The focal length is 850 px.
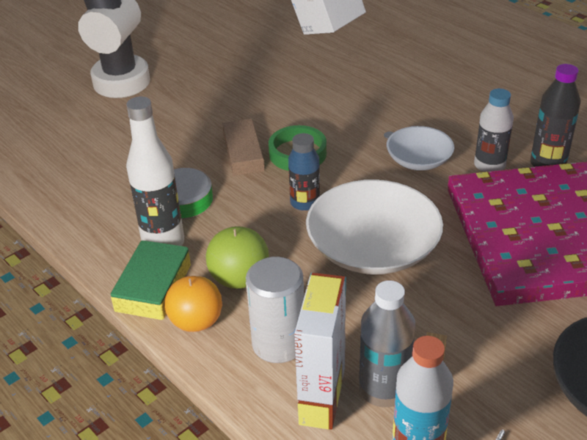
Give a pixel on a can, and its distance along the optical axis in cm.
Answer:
(274, 307), 96.3 cm

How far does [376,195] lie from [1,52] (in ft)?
2.750

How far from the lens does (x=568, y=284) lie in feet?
3.541

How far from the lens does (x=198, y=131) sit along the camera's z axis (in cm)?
140.8

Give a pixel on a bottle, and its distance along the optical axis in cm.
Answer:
(152, 179), 109.7 cm

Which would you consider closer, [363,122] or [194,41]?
[363,122]

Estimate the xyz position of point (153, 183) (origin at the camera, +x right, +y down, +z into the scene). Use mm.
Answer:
(-181, -47, 1102)

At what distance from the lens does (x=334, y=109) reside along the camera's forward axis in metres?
1.444

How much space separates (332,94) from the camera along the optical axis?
1481mm

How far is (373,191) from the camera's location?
122.6 cm

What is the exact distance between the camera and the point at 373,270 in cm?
108.9

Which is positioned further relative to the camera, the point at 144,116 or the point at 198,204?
the point at 198,204

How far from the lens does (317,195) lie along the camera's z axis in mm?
1240

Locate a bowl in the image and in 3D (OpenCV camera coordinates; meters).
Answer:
(420, 147), at (0.200, -0.114, 1.348)

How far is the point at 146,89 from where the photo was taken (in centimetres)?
151.2

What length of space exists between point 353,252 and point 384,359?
0.269 m

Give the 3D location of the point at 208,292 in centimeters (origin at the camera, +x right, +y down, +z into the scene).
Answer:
(-10.4, 8.9, 104.4)

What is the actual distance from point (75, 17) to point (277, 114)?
0.557 m

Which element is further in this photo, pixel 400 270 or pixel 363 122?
pixel 363 122

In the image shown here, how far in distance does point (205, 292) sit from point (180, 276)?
0.097m
